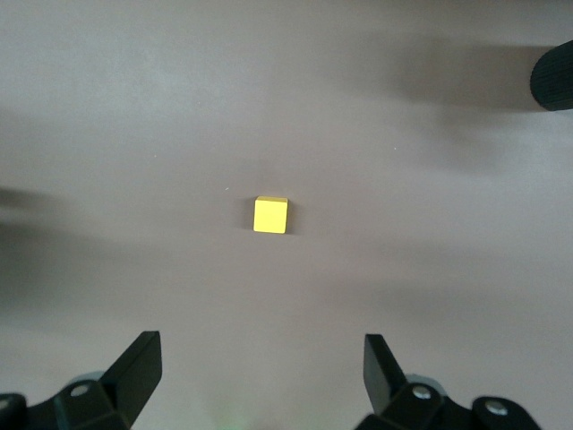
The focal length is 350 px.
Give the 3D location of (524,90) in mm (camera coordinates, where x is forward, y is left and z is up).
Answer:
(538, -369, 197)

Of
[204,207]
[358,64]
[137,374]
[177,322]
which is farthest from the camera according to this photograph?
[177,322]

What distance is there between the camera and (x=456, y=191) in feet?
1.879

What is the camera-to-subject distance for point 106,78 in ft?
1.807

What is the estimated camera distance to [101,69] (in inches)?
21.57

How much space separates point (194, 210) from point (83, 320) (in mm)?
305

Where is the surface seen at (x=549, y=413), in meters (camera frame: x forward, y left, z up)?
(0.653, -0.494, -0.374)

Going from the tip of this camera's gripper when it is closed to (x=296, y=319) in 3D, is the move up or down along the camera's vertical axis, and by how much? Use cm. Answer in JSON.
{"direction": "down", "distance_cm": 12.7}

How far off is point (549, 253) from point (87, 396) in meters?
0.704

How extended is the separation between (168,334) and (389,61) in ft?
1.986

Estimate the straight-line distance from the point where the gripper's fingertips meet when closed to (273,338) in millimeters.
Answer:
501

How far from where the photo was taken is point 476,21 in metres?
0.519

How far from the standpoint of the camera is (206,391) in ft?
2.176

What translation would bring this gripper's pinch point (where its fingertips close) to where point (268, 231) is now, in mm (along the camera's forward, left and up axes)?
(386, 22, 36)

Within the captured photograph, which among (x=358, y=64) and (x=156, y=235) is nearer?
(x=358, y=64)

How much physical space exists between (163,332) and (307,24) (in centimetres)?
58.4

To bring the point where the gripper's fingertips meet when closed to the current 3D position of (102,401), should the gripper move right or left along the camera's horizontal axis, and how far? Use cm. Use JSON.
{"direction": "left", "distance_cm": 4.6}

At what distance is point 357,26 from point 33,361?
2.739 ft

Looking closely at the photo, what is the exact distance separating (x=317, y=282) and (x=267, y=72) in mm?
360

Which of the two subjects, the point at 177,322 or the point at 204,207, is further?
the point at 177,322

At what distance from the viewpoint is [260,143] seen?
0.566m

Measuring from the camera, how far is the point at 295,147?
0.565 m

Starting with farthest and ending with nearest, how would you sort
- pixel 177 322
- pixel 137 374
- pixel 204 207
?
pixel 177 322
pixel 204 207
pixel 137 374

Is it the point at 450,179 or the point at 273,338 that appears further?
the point at 273,338

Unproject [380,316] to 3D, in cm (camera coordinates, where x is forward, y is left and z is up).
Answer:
(62.2, -16.4, -18.0)

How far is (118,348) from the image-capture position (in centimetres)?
65.0

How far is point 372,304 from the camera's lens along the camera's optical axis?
61.8 centimetres
